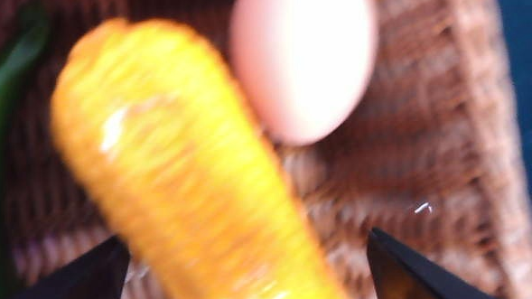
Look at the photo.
> Wedging a spacer between the corn seen at (197, 225) and the pinkish egg seen at (304, 40), should it be placed just right or left of the corn seen at (197, 225) in the image?
right
> If the picture loses rows of pixels from its bottom, does the corn seen at (197, 225) outlast the pinkish egg seen at (304, 40)?
no
